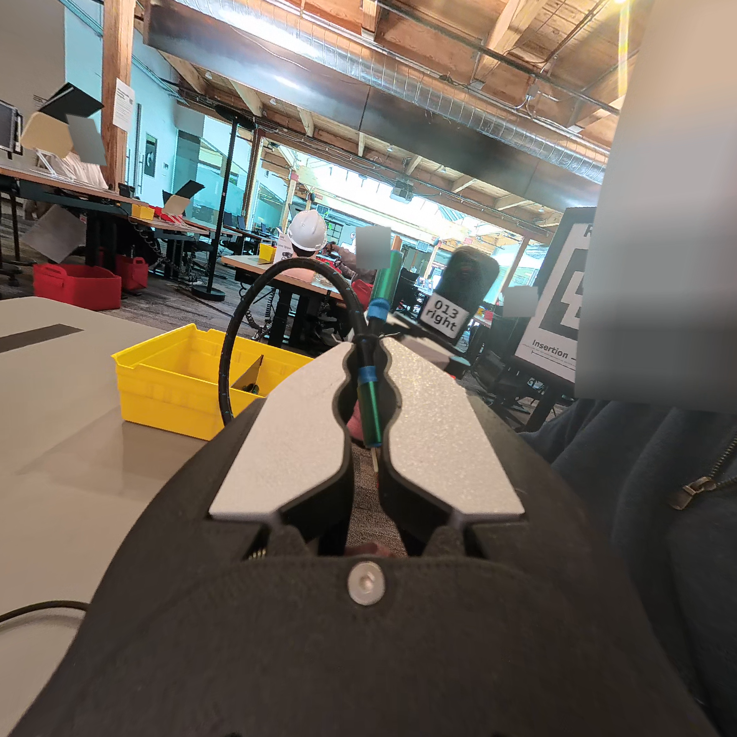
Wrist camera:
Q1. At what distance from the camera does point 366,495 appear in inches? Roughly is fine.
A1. Looks like 17 inches.

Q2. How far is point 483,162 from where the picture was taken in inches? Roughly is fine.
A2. Approximately 151 inches.

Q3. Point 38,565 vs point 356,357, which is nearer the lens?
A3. Point 356,357, it seems.

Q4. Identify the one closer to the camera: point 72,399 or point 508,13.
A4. The closer one is point 72,399.

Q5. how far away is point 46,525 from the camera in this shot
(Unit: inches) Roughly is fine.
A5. Its depth is about 12 inches.

